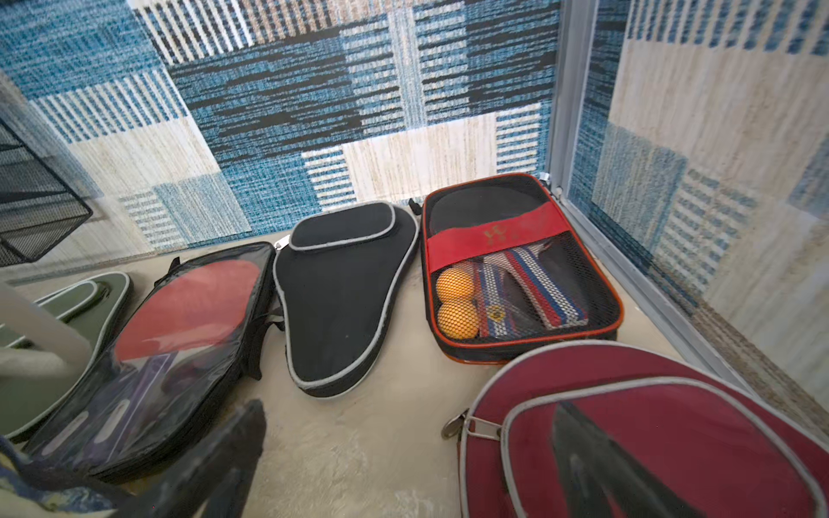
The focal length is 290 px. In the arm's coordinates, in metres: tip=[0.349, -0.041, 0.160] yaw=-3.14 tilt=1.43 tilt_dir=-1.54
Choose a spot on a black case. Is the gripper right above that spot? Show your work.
Black case: pixel (340, 295)
Going straight down, the gripper lands: below the image
Gap right in the image ≈ -0.100 m
Gap up in the image ≈ 0.189 m
Image right, in the arm's axes = (cos(yaw), sin(yaw)) = (cos(-3.14), sin(-3.14)) = (-1.000, -0.002)
Image up, in the arm's axes = (-sin(yaw), cos(yaw)) = (0.002, -1.000)
Move = gap right × image right + gap up × image up = -0.100 × (-1.000, -0.002) + 0.189 × (0.002, -1.000) = (0.100, -0.189) m
New position = tip + move = (0.349, -0.041) + (0.100, -0.189) = (0.449, -0.230) m
Distance to move = √(0.100² + (-0.189)²) = 0.214 m
Lined up (within 0.02 m)? 0.214 ≥ 0.02, so no
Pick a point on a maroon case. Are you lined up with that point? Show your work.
Maroon case: pixel (650, 440)
Going straight down, the gripper lands: below the image
Gap right in the image ≈ 0.124 m
Gap up in the image ≈ 0.036 m
Image right, in the arm's axes = (cos(yaw), sin(yaw)) = (cos(-3.14), sin(-3.14)) = (-1.000, -0.002)
Image up, in the arm's axes = (-sin(yaw), cos(yaw)) = (0.002, -1.000)
Move = gap right × image right + gap up × image up = 0.124 × (-1.000, -0.002) + 0.036 × (0.002, -1.000) = (-0.124, -0.036) m
New position = tip + move = (0.349, -0.041) + (-0.124, -0.036) = (0.225, -0.077) m
Distance to move = √((-0.124)² + (-0.036)²) = 0.129 m
Lined up (within 0.02 m)? 0.129 ≥ 0.02, so no
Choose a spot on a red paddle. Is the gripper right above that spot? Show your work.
Red paddle: pixel (180, 314)
Going straight down, the gripper lands: below the image
Gap right in the image ≈ -0.310 m
Gap up in the image ≈ 0.201 m
Image right, in the arm's axes = (cos(yaw), sin(yaw)) = (cos(-3.14), sin(-3.14)) = (-1.000, -0.002)
Image up, in the arm's axes = (-sin(yaw), cos(yaw)) = (0.002, -1.000)
Move = gap right × image right + gap up × image up = -0.310 × (-1.000, -0.002) + 0.201 × (0.002, -1.000) = (0.310, -0.200) m
New position = tip + move = (0.349, -0.041) + (0.310, -0.200) = (0.659, -0.241) m
Distance to move = √(0.310² + (-0.200)²) = 0.369 m
Lined up (within 0.02 m)? 0.369 ≥ 0.02, so no
